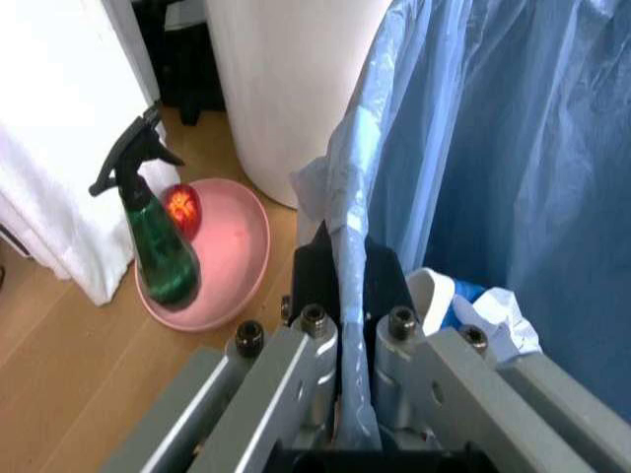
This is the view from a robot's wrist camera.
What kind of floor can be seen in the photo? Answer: The floor is light brown and looks like wood.
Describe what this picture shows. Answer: A gripper holds the edge of a translucent blue plastic bag with some rubbish inside, while a green spray bottle and a red item sit on a pink plate on the wooden floor to the left.
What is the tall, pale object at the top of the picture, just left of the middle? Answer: It is a smooth, rounded white object, like the side of a large bin or pot.
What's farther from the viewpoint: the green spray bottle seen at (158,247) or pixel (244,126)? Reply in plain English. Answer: Probably pixel (244,126).
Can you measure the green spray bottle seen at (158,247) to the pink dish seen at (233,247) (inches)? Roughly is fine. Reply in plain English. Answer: Looks like 5in.
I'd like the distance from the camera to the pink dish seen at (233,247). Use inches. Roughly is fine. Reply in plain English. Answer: Close to 20in.
